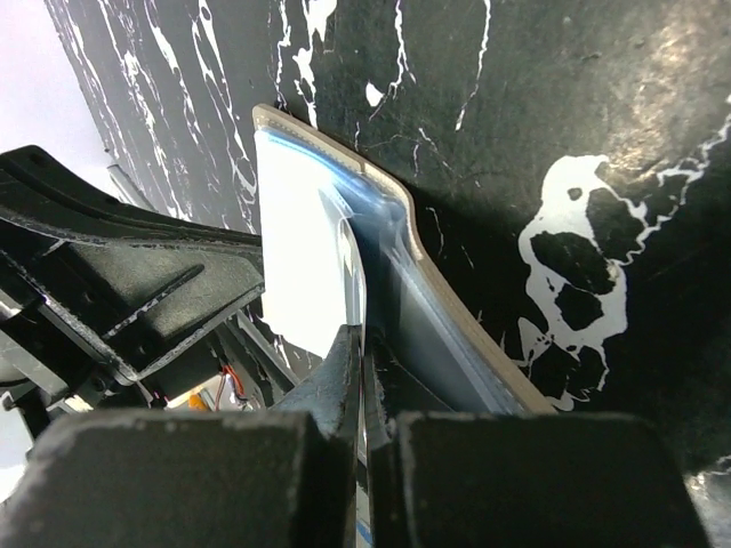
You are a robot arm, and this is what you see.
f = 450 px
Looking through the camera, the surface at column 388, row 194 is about 4.8 in away.
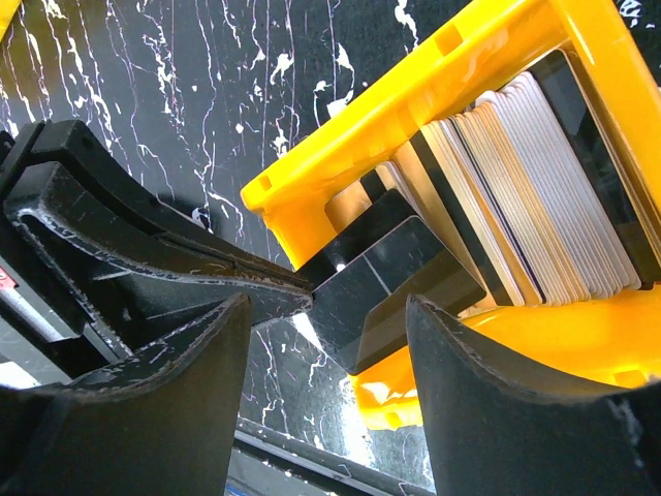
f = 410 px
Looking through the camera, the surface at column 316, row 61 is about 8.9 in away.
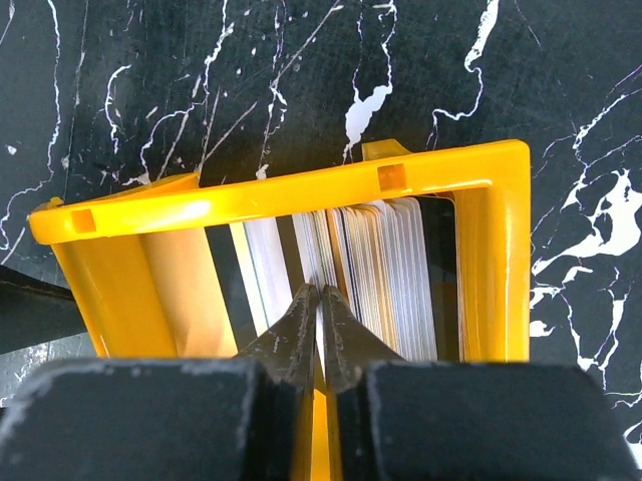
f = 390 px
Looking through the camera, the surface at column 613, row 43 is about 6.1 in away.
